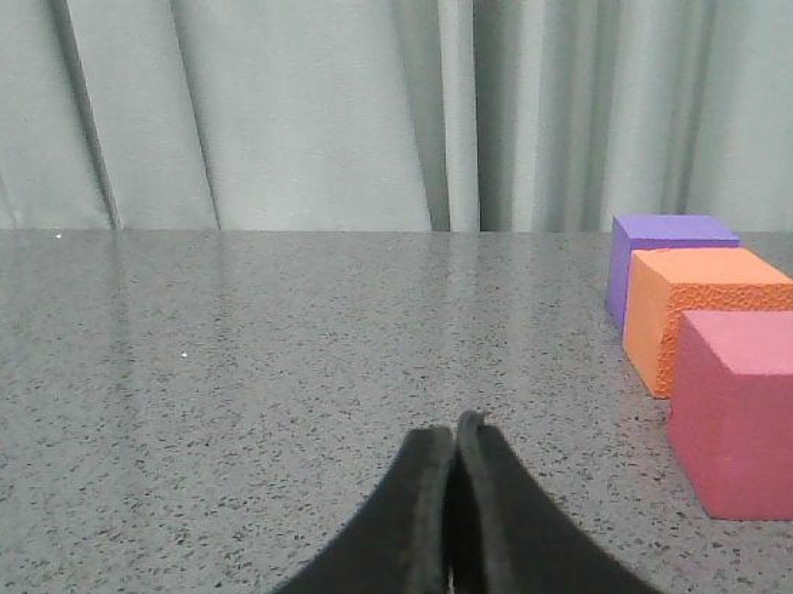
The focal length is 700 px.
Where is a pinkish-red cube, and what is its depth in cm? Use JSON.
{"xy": [785, 403], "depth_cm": 23.9}
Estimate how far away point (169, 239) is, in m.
0.623
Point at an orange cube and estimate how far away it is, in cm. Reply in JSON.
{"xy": [673, 282], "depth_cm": 32.5}
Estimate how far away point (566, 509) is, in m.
0.263
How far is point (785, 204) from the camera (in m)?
0.641
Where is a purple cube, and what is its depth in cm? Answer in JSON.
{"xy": [636, 232], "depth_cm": 41.3}
